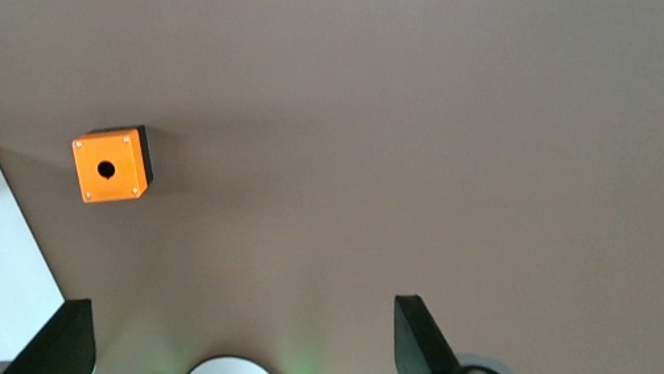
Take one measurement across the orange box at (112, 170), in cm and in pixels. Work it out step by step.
Actual span ≈ 8.4 cm
Opposite edges: (108, 130), (116, 199)
Span in the image = √((116 - 108)² + (199 - 130)²) = 69 px
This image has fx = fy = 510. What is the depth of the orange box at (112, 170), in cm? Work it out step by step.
Distance = focal length · actual span / span in the image = 510 · 8.4 / 69 = 62.1 cm
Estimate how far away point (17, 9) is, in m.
0.635
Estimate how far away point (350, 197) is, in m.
0.672
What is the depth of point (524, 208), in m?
0.667
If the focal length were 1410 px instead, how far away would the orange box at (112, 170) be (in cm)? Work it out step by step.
Distance = focal length · actual span / span in the image = 1410 · 8.4 / 69 = 171.7 cm
